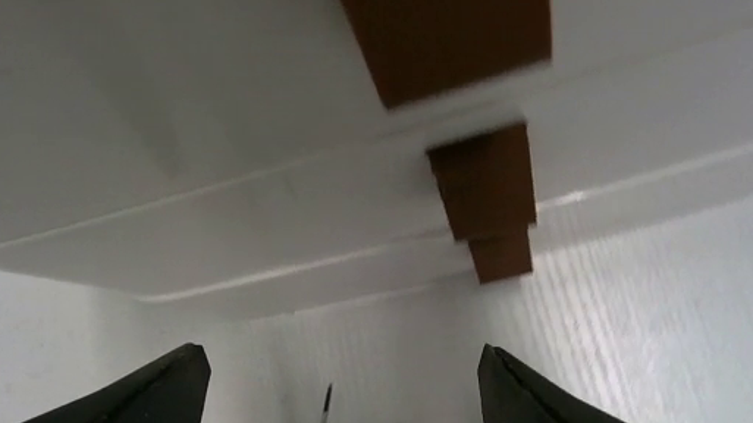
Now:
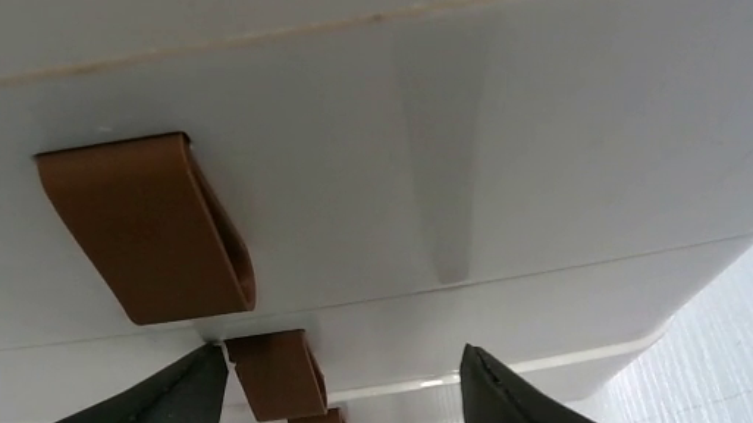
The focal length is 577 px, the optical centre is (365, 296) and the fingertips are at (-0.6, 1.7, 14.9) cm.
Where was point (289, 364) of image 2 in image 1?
[502, 172]
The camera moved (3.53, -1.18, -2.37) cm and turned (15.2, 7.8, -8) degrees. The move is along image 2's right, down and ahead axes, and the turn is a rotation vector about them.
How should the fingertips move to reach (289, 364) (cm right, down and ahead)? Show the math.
Same point in image 1: (502, 172)
Lens distortion: small
Without the rotation = (502, 172) rotated by (-15.2, -7.8, 8) degrees = (424, 342)
Parallax in x = 424 − 289 = 135 px
Pixels from centre = 424 − 365 = 59 px
Depth = (focal length × move right − pixels from centre × move ahead) ÷ parallax = (577 × 3.53 − 59 × (-2.37)) ÷ 135 = (2036.81 − (-139.83)) ÷ 135 = 2176.64 ÷ 135 = 16.1 cm
Right of the camera = (x − centre x) × depth ÷ focal length = (289 − 365) × 16.1 ÷ 577 = -2.1 cm
Down from the camera = (y − centre y) × depth ÷ focal length = (364 − 296) × 16.1 ÷ 577 = 1.9 cm
From the fingertips = (right, down, depth) − fingertips = (-2.1, 1.9, 16.1) − (-0.6, 1.7, 14.9) = (-1.5, 0.2, 1.2) cm
Would the fingertips close on that exact spot? maybe
